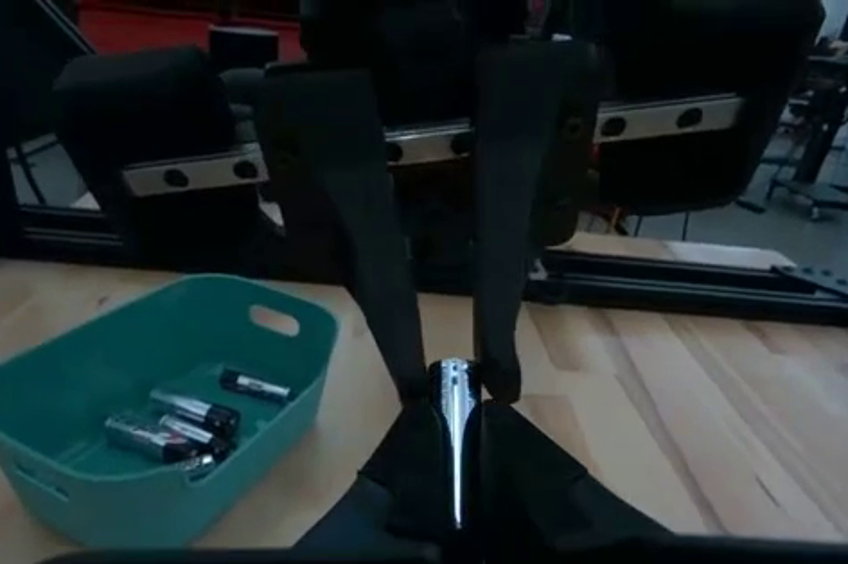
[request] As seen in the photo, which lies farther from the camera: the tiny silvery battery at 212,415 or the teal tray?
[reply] The tiny silvery battery.
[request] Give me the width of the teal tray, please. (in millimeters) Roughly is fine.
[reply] 152 millimeters.
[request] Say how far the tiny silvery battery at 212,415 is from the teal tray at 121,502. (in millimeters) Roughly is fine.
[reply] 95 millimeters.
